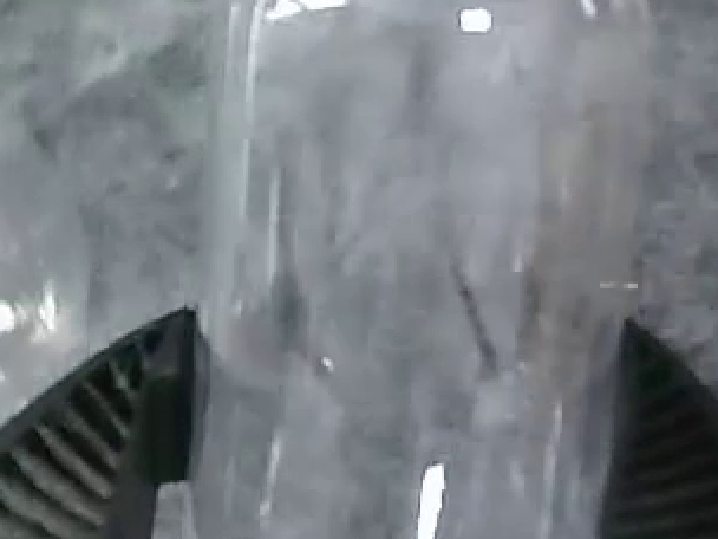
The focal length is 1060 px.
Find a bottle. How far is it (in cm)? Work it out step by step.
Pixel: (362, 81)
Endpoints: (210, 200), (634, 231)
Apparent span = sqrt((634 - 210)^2 + (231 - 200)^2) = 425 px
Actual span: about 5.1 cm
Distance = focal length * actual span / apparent span = 1060 * 5.1 / 425 = 12.7 cm
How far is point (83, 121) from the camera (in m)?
0.141
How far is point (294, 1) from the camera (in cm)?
12.2
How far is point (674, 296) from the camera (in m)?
0.121
